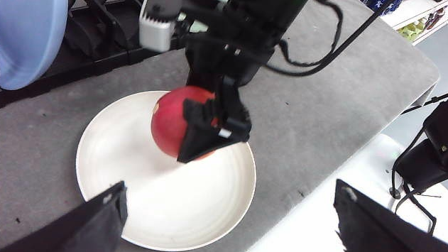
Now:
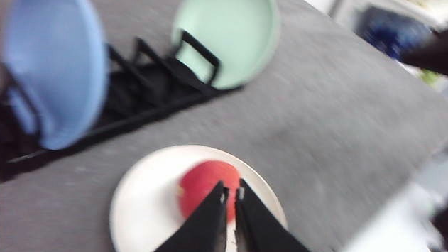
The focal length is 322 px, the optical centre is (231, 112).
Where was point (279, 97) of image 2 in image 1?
hidden
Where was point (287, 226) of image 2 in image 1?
[258, 173]
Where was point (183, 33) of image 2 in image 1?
out of view
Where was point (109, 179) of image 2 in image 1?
[75, 123]
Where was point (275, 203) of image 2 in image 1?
[248, 150]
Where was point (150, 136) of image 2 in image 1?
[119, 80]
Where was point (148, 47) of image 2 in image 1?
out of view
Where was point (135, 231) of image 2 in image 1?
[103, 175]
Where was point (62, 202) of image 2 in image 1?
[23, 145]
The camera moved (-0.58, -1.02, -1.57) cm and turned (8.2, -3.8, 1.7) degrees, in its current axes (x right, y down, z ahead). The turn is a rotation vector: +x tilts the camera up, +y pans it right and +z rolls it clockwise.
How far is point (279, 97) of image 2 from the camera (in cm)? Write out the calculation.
In image 1: hidden, so can't triangulate
Depth: about 63.4 cm
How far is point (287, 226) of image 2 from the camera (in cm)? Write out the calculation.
In image 1: (258, 173)
Lens distortion: small
With the camera's turn undone = (258, 173) rotated by (-8.2, 3.8, -1.7) degrees = (284, 222)
Parallax in y = 222 - 226 = -4 px, too small to triangulate
Depth: about 42.7 cm
